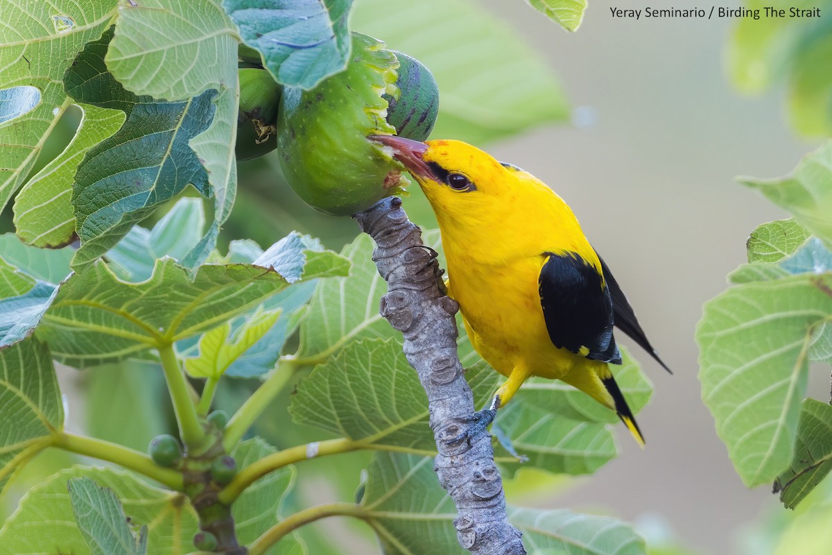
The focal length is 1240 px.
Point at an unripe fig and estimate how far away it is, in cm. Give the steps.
Location: (340, 134)
Edge pixels: (324, 212), (363, 36)
Size in pixels = √((363 − 324)² + (212 − 36)²) = 180 px
Real size ≈ 7.5 cm
Depth = focal length × real size ÷ size in pixels = 1240 × 7.5 ÷ 180 = 51.7 cm
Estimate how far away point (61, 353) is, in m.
0.578
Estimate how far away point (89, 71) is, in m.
0.500
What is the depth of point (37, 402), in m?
0.553
